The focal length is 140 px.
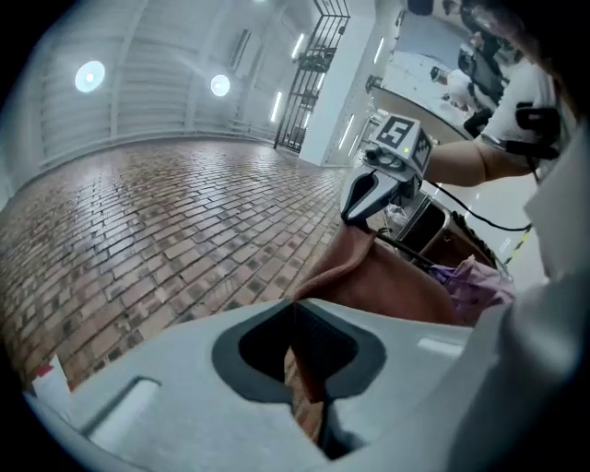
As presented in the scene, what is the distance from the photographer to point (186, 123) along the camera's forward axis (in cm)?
217.6

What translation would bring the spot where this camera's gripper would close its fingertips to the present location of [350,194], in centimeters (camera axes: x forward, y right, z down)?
(12.6, 9.2, -12.4)

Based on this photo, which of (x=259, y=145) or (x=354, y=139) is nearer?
(x=259, y=145)

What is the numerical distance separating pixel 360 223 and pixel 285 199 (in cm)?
84.5

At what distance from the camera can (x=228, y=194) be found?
83.6cm

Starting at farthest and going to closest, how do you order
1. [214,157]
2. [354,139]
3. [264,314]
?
[354,139] → [214,157] → [264,314]

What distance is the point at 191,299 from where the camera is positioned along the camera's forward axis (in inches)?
12.67

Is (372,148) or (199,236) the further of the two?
(199,236)

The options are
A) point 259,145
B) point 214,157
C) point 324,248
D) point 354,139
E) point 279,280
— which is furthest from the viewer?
point 354,139

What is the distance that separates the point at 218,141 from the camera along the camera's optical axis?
2.464 metres

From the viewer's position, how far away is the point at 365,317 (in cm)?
6.6

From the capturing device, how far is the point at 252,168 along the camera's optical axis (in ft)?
4.697

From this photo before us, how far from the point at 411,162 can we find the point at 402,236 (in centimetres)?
97.7

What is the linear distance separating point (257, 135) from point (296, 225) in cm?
475.5

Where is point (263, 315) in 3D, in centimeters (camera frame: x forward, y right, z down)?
(7.9, -2.0, 5.2)

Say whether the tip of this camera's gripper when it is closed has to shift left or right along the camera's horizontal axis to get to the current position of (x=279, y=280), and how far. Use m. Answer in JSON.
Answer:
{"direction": "left", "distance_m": 0.062}

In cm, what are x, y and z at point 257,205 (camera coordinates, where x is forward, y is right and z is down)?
(83.2, -23.0, -17.2)

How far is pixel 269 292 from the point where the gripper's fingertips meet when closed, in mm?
357

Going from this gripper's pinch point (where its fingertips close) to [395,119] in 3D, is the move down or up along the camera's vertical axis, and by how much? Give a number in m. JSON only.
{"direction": "up", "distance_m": 0.237}

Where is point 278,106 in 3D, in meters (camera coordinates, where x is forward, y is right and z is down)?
(3.580, -0.524, -4.119)

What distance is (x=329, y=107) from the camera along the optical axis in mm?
2475

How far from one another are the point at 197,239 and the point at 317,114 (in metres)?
3.650

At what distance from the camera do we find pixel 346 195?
0.241 meters

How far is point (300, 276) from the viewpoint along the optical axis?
0.517 metres

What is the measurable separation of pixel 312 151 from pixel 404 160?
3505 millimetres

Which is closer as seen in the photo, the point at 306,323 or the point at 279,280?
the point at 306,323

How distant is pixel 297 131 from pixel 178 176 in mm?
3377
